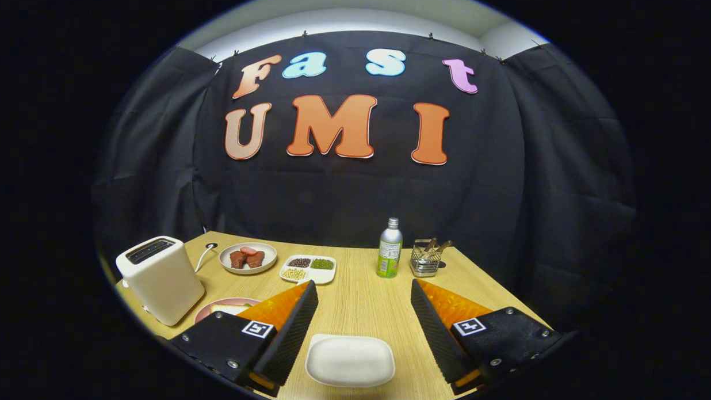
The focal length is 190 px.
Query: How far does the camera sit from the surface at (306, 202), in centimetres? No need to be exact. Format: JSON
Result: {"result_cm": 82}
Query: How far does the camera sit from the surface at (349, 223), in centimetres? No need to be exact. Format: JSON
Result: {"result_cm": 82}
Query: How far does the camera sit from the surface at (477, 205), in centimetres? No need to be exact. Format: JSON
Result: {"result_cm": 73}
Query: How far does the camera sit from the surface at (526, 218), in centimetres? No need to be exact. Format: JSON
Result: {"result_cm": 66}
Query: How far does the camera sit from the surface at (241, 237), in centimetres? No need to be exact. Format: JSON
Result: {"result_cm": 73}
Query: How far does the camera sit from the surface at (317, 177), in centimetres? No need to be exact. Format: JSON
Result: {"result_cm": 80}
